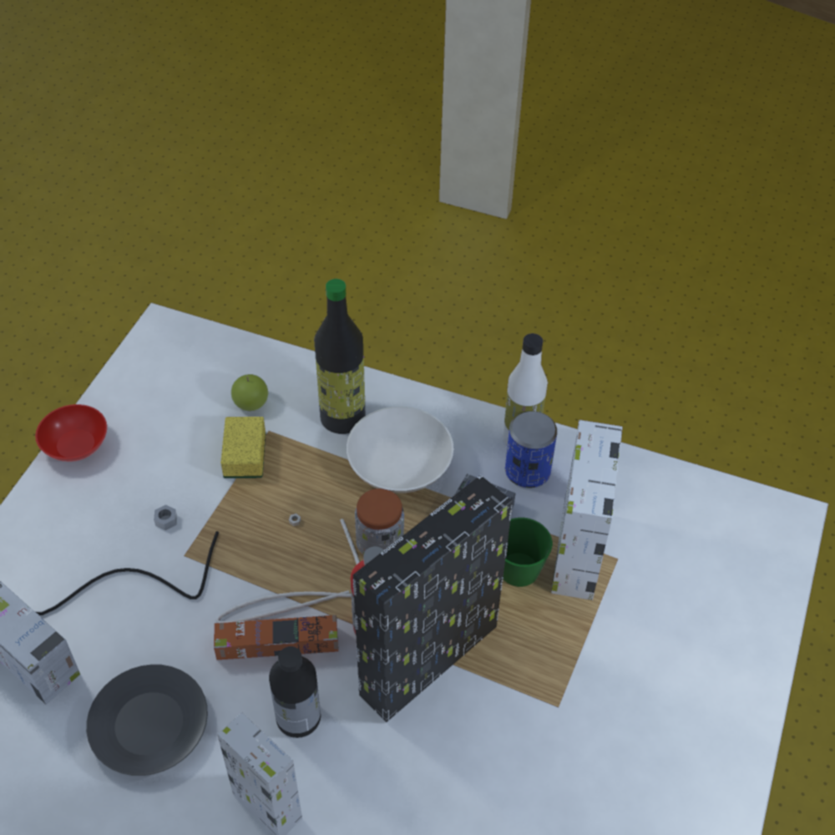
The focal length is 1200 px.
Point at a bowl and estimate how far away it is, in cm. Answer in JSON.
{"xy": [71, 432], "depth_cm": 196.7}
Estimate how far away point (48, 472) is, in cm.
192.0
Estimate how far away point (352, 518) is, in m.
1.869
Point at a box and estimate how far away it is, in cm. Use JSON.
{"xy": [587, 509], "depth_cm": 162.4}
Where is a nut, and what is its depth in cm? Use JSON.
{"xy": [164, 513], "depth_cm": 186.4}
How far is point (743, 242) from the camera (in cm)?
320.0
